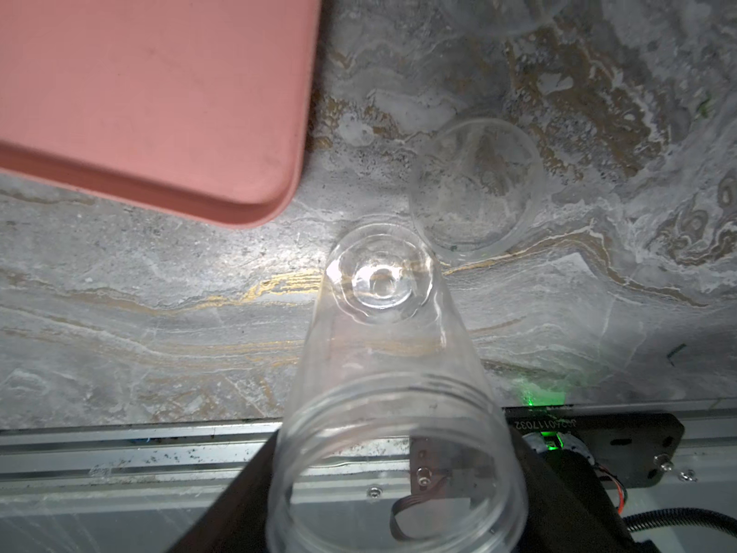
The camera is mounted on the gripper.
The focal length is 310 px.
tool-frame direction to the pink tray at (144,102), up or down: up
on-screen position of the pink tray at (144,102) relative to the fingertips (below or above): above
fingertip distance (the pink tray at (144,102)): 17.1 centimeters
